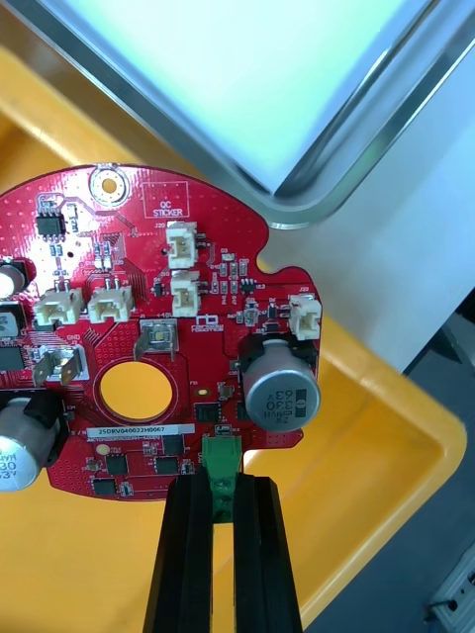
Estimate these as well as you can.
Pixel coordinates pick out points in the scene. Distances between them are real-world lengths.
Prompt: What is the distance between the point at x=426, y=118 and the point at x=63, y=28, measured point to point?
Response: approximately 19.2 cm

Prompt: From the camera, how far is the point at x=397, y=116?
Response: approximately 18.5 cm

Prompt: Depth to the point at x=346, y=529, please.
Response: approximately 23.7 cm

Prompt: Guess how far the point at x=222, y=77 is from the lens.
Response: approximately 19.2 cm

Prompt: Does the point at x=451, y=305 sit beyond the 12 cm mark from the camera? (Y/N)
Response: Y

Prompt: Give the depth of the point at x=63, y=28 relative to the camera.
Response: approximately 15.1 cm

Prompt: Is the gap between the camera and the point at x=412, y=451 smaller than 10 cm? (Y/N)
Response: N

